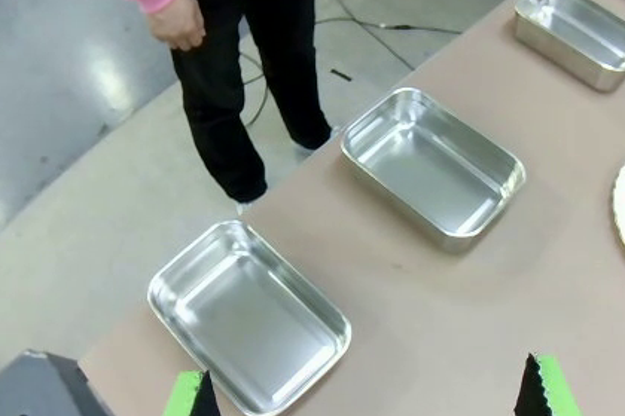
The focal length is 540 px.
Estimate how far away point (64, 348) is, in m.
1.508
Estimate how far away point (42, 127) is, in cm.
192.3
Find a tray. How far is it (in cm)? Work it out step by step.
Pixel: (253, 323)
Edge pixels: (198, 362), (296, 271)
Span in pixels = sqrt((296 - 198)^2 + (362 - 271)^2) = 134 px
True span: about 13.0 cm
Depth = focal length * true span / span in pixels = 540 * 13.0 / 134 = 52.4 cm
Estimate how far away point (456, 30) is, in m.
1.982
